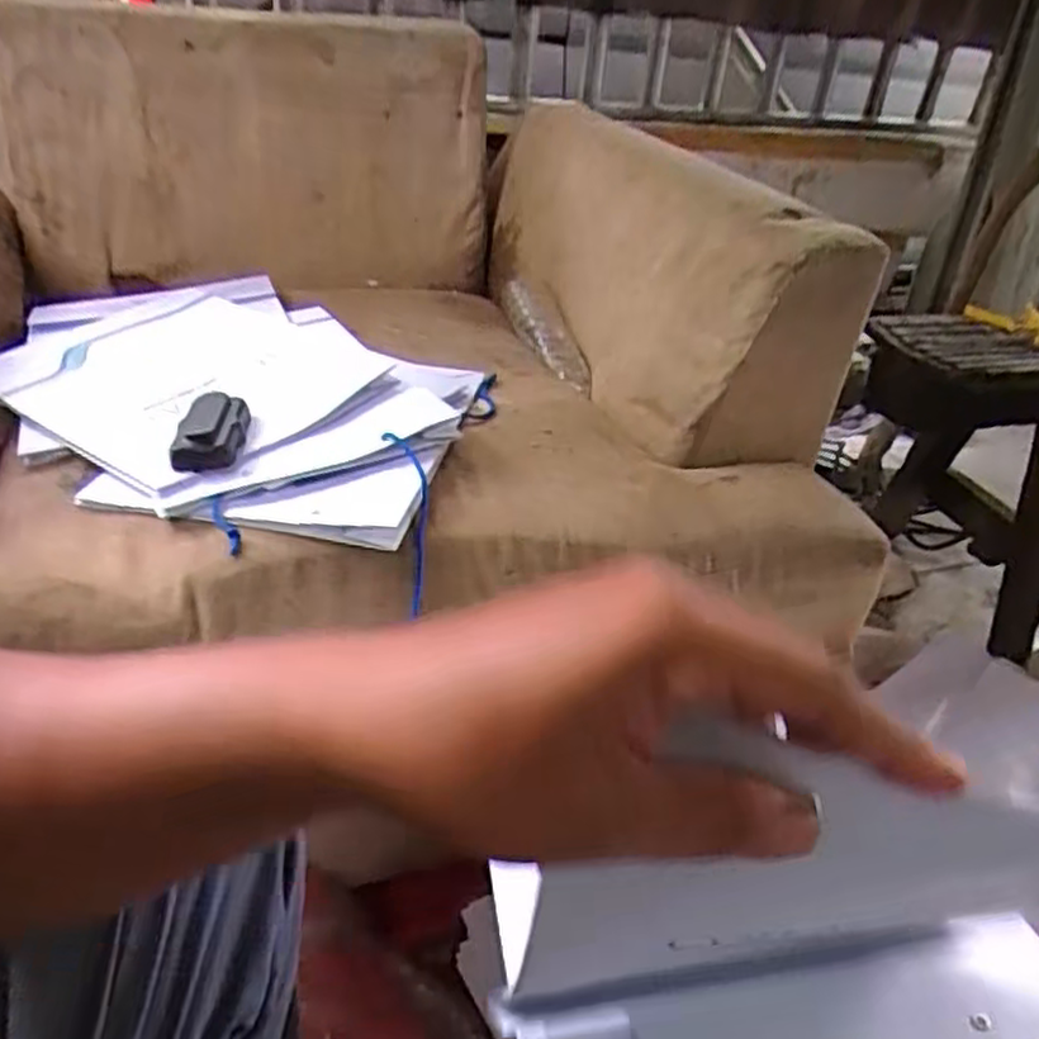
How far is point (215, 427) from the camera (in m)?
0.721
